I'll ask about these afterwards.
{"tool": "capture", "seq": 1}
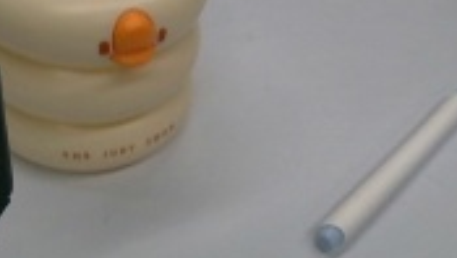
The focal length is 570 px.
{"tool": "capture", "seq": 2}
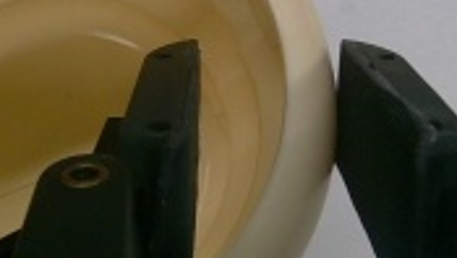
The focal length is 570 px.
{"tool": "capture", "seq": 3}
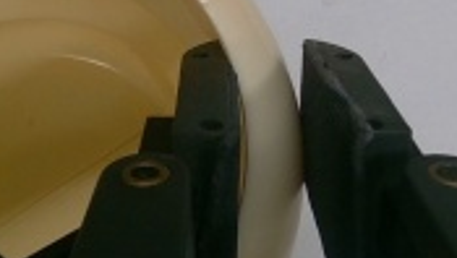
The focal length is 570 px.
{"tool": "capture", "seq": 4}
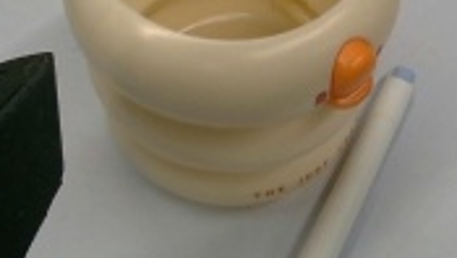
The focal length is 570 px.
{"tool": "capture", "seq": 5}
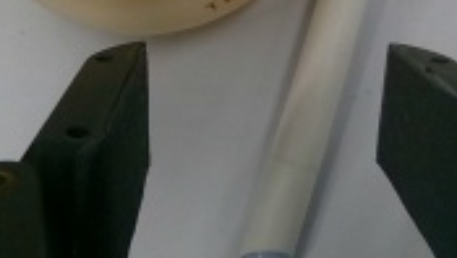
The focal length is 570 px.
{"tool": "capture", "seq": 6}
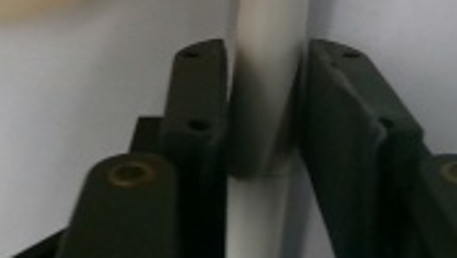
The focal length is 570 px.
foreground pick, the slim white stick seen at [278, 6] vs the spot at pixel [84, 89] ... the slim white stick seen at [278, 6]
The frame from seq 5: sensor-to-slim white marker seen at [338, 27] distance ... 14.7cm
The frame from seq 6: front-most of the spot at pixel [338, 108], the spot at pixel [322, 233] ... the spot at pixel [338, 108]
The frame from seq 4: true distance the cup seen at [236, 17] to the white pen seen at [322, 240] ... 9.2cm
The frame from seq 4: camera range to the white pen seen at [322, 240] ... 21.5cm
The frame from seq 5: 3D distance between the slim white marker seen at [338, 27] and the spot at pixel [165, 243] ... 7.4cm
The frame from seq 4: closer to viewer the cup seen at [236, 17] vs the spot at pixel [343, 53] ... the spot at pixel [343, 53]
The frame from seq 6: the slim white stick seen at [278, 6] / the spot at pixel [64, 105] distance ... 5.8cm
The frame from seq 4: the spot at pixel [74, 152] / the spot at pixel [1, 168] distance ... 15.9cm
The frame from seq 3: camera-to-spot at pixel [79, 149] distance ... 17.3cm
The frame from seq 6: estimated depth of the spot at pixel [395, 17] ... 10.4cm
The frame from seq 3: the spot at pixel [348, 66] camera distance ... 9.8cm
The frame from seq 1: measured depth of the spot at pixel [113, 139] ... 24.8cm
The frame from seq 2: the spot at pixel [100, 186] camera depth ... 7.1cm
